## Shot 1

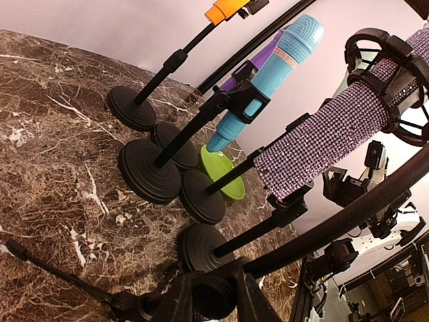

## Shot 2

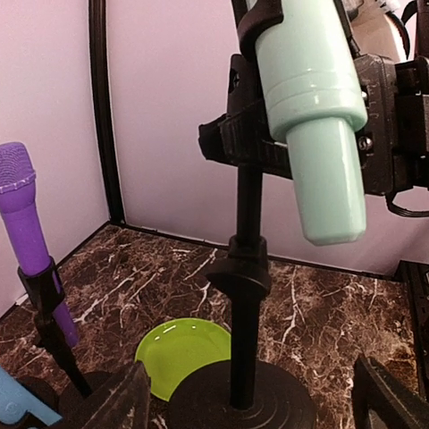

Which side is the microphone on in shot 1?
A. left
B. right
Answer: B
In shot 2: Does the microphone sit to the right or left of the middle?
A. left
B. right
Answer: B
